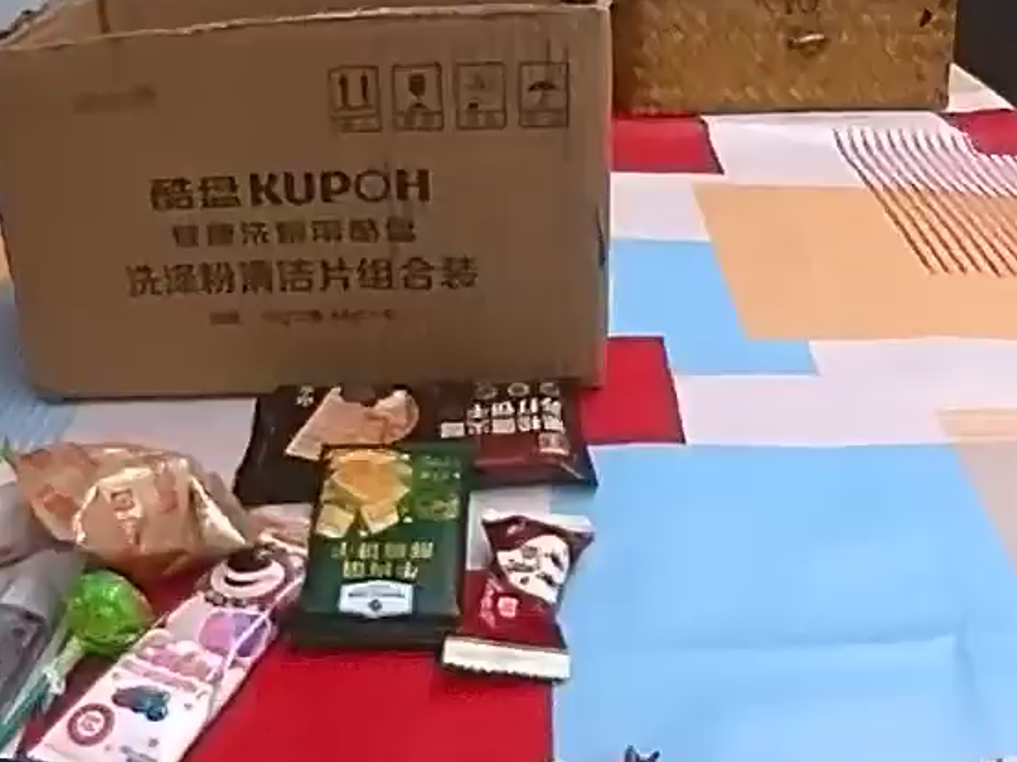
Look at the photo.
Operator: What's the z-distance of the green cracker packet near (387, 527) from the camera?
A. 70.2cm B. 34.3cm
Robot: B
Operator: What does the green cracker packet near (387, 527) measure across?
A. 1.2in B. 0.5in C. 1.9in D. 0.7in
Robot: C
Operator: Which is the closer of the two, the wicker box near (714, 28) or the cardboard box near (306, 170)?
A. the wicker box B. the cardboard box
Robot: B
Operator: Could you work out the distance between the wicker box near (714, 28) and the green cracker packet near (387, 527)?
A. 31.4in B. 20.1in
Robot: B
